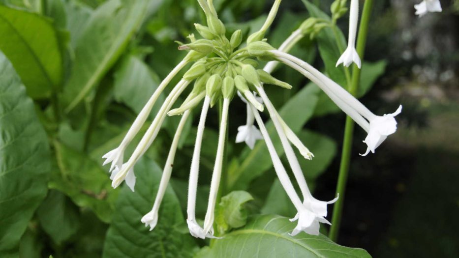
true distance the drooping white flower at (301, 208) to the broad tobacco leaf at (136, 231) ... 5 inches
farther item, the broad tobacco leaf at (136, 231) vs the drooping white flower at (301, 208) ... The broad tobacco leaf
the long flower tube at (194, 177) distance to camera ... 15 inches
